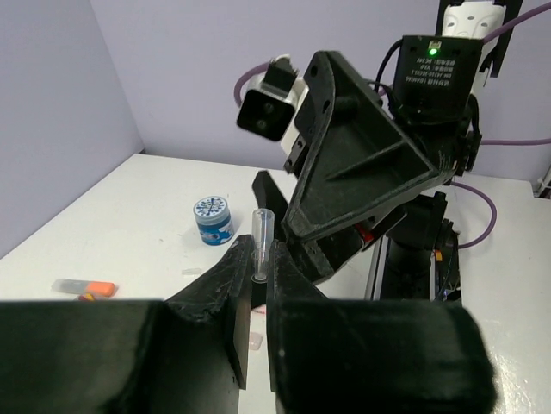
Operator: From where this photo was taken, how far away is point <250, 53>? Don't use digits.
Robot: twenty-eight inches
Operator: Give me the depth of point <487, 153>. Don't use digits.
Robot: twenty-seven inches
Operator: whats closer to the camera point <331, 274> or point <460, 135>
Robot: point <331, 274>
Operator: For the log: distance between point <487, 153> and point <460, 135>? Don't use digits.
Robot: nineteen inches
